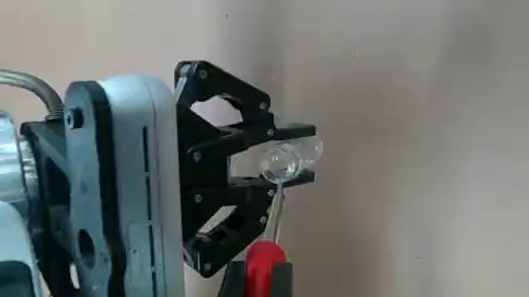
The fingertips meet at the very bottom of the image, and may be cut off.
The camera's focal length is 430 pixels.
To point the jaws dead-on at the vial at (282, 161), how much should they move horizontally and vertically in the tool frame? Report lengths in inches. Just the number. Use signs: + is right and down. [0.2, -0.8]
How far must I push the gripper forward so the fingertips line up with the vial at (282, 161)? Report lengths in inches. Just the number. 5.3
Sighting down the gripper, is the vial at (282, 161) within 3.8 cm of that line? yes
